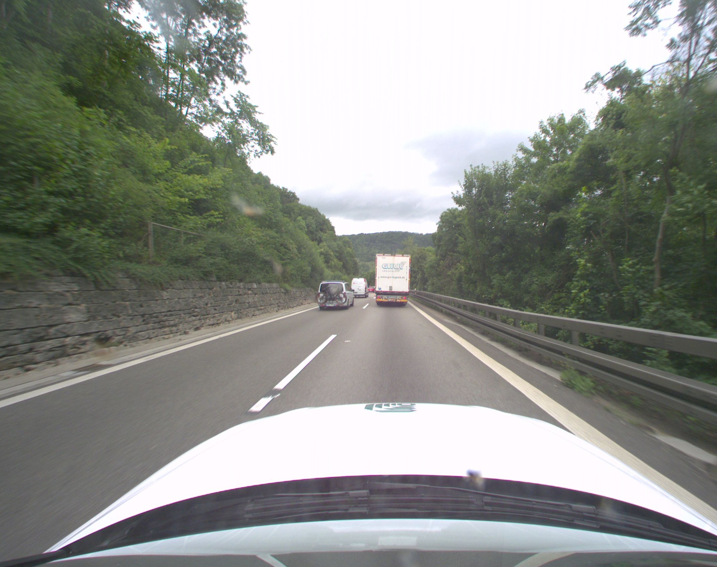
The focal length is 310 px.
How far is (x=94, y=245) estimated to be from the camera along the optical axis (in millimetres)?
7816

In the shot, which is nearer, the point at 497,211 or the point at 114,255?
the point at 114,255

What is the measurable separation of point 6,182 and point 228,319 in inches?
297

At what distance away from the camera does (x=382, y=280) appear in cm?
2238

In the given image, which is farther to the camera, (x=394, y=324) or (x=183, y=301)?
(x=394, y=324)

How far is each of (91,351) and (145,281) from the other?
2.48 metres

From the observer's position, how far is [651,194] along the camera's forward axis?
32.9ft

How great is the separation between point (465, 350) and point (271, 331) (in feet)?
21.7

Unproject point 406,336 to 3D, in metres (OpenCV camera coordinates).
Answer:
(1.48, 1.57, 9.29)

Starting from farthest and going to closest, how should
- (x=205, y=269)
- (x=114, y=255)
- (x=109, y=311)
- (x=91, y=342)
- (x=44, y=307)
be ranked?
(x=205, y=269) > (x=114, y=255) > (x=109, y=311) > (x=91, y=342) > (x=44, y=307)

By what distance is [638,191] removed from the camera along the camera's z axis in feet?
33.5

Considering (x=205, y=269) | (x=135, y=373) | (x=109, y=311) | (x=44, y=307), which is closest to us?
(x=135, y=373)

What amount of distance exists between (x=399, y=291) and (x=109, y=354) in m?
17.1

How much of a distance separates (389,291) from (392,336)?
13.1 metres

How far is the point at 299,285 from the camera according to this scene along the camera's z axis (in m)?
25.3

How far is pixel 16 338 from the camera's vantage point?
236 inches

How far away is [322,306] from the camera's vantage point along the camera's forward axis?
1845 cm

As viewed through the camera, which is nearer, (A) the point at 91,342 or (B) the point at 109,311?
(A) the point at 91,342

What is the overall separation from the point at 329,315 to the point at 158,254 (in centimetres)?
830

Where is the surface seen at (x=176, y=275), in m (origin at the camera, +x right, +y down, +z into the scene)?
(-5.76, -0.23, 10.61)

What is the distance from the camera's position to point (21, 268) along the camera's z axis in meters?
6.29

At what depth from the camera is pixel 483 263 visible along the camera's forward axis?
923 inches

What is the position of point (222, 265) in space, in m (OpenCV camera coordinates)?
(-5.65, -0.74, 13.79)
